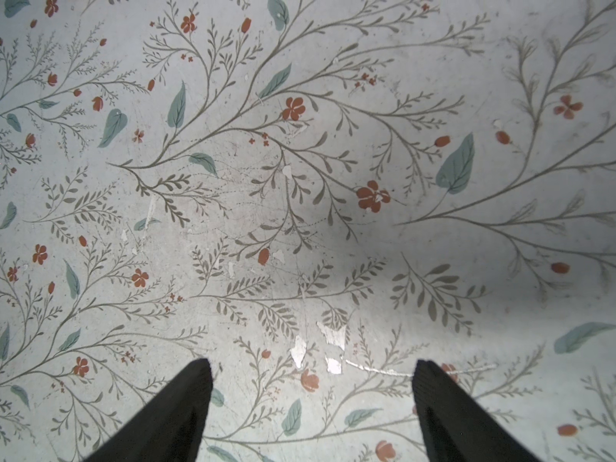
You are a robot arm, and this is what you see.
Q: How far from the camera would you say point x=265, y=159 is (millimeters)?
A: approx. 180 mm
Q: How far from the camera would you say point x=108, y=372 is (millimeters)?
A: approx. 210 mm
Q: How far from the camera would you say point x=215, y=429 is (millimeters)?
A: approx. 186 mm
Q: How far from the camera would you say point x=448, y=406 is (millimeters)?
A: approx. 73 mm
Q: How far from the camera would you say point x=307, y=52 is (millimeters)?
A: approx. 173 mm
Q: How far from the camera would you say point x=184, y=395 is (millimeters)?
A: approx. 79 mm
